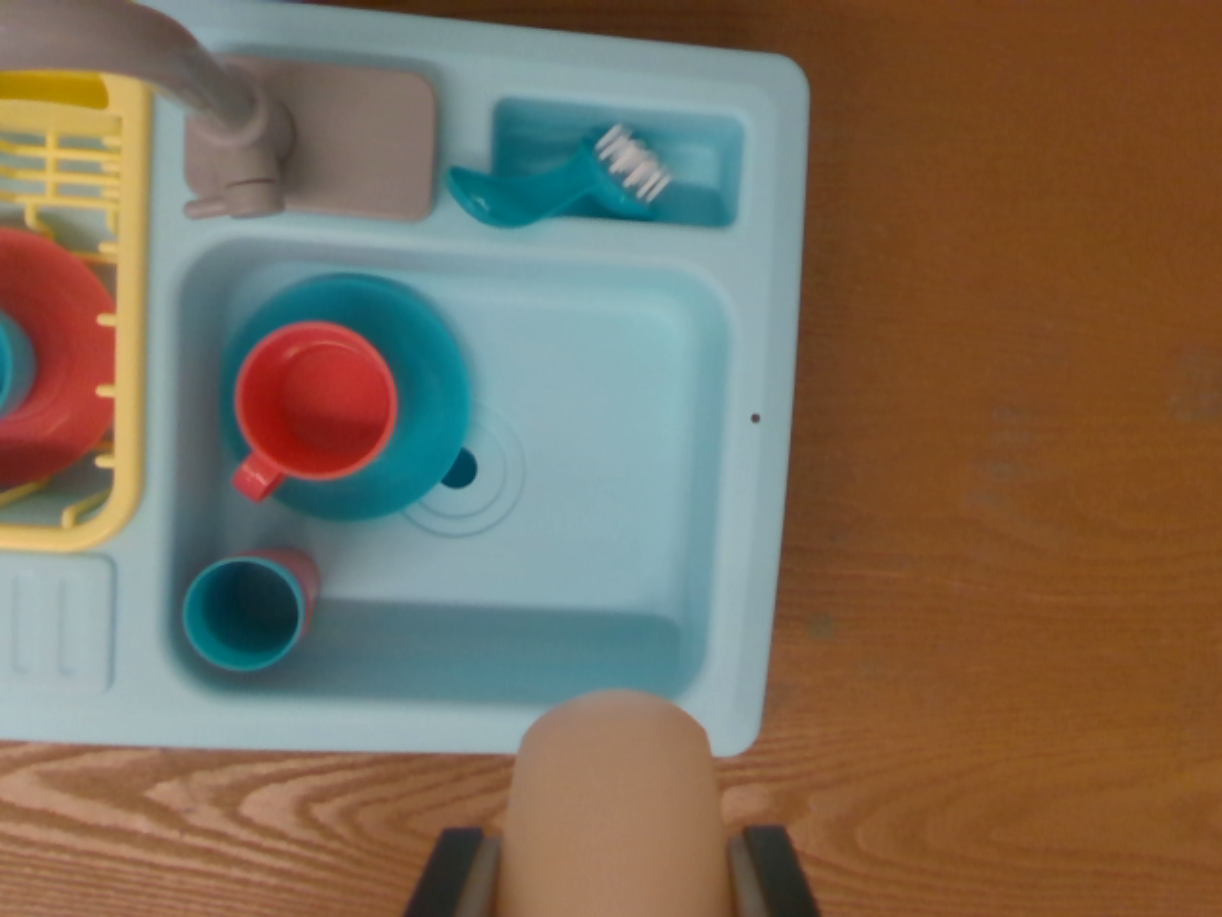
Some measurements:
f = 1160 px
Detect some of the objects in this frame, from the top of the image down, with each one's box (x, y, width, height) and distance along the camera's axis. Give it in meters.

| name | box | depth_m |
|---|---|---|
| light blue toy sink | [0, 0, 808, 755] | 0.499 |
| yellow dish rack | [0, 73, 151, 479] | 0.441 |
| teal scrub brush | [447, 124, 225, 103] | 0.431 |
| red plate | [0, 229, 115, 260] | 0.450 |
| teal bowl | [221, 273, 251, 249] | 0.473 |
| teal cup | [0, 311, 36, 109] | 0.430 |
| red cup | [233, 321, 166, 180] | 0.477 |
| teal cup | [183, 548, 138, 124] | 0.470 |
| red cup | [241, 548, 80, 86] | 0.457 |

